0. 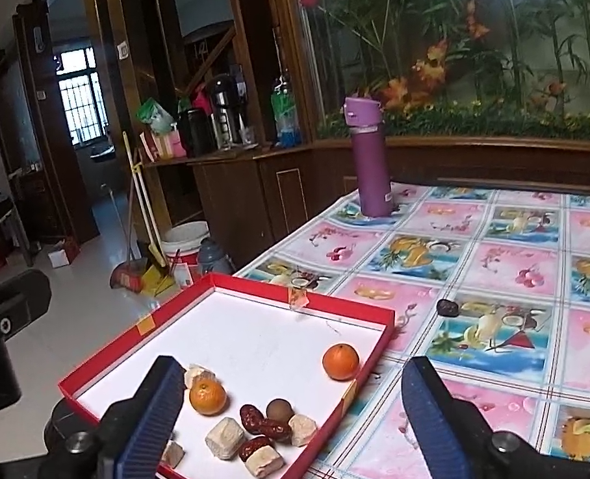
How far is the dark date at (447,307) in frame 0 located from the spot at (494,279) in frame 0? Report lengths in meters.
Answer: 0.11
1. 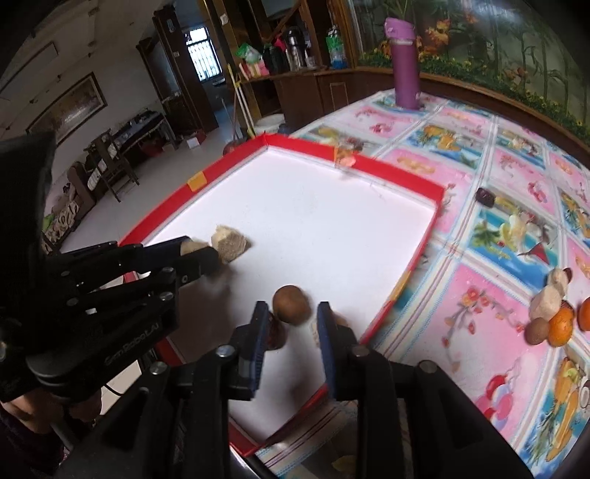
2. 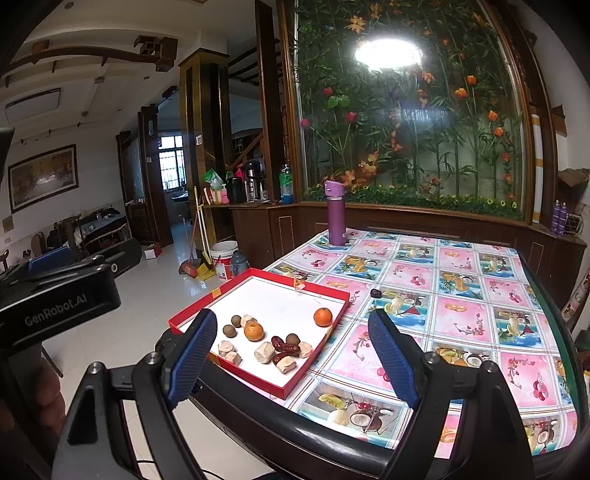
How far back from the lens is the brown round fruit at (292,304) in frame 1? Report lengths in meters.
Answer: 0.14
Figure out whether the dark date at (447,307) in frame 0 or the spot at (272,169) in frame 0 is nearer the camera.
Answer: dark date at (447,307) in frame 0
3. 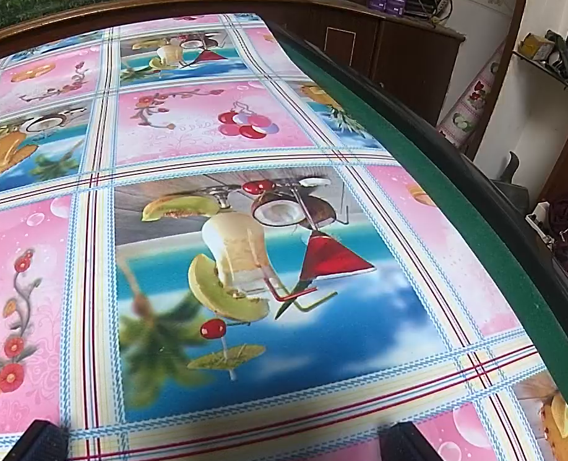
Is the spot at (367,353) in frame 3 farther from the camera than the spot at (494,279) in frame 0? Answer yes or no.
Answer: No.
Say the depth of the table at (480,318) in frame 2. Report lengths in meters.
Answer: 0.33
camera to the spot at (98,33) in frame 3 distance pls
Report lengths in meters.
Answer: 0.40
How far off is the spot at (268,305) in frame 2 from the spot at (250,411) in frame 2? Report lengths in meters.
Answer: 0.25
